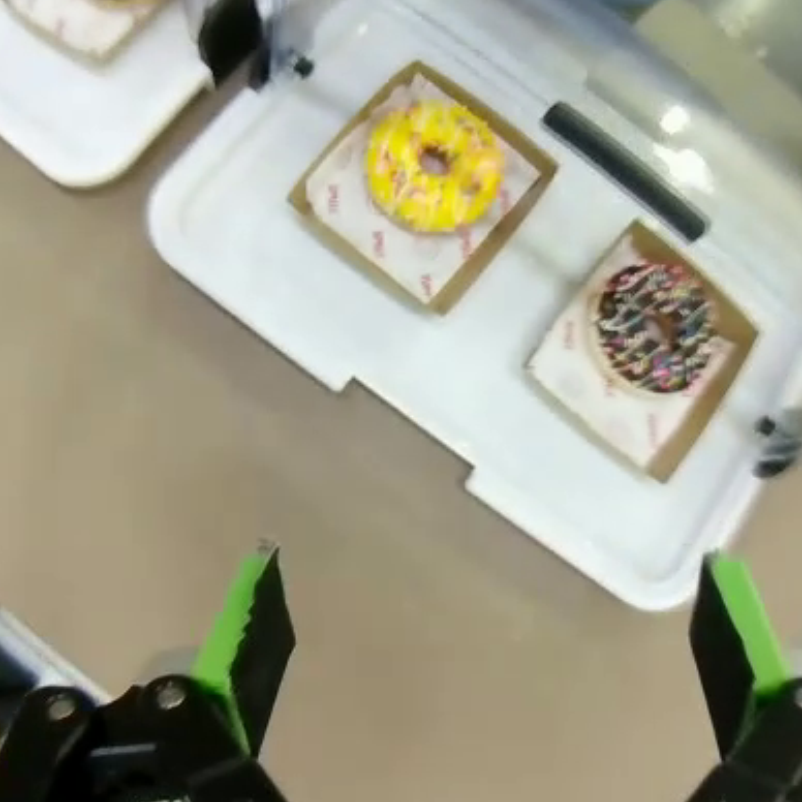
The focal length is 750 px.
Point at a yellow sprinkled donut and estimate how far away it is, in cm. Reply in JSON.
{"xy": [435, 156], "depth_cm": 50.1}
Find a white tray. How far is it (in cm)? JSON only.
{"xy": [79, 120], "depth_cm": 46.4}
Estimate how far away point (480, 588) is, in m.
0.49
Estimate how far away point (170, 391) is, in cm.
46.3
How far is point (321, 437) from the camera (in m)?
0.48
